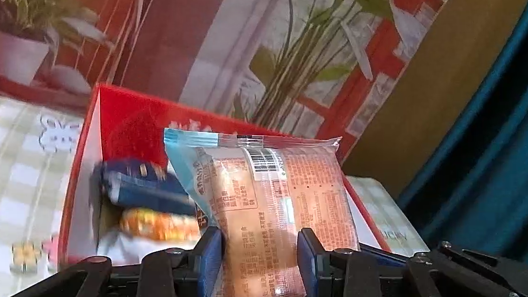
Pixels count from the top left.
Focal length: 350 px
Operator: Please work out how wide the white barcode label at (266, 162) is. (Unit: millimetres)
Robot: Around 17 millimetres, I'd say.
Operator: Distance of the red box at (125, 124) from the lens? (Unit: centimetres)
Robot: Approximately 38.5 centimetres.
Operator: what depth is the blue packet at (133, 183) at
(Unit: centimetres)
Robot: 29.1 centimetres.
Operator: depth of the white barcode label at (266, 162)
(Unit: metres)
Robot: Its depth is about 0.171 metres.
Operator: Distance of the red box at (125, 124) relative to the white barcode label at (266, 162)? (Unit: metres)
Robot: Somewhere around 0.268 metres.
